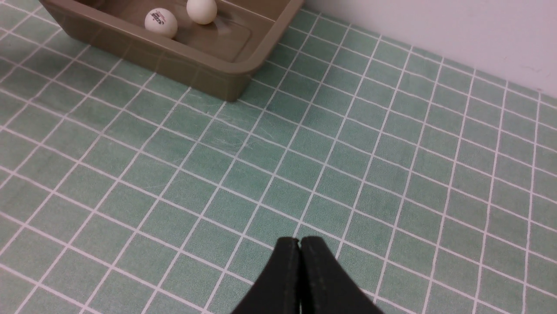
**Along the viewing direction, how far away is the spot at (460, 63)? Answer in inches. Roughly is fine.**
23 in

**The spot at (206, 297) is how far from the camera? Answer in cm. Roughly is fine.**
37 cm

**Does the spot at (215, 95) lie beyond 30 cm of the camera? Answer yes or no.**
yes

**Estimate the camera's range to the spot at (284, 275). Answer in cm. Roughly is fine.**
9 cm

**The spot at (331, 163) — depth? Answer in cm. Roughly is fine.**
46 cm

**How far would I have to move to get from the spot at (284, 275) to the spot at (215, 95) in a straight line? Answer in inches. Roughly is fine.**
16 in

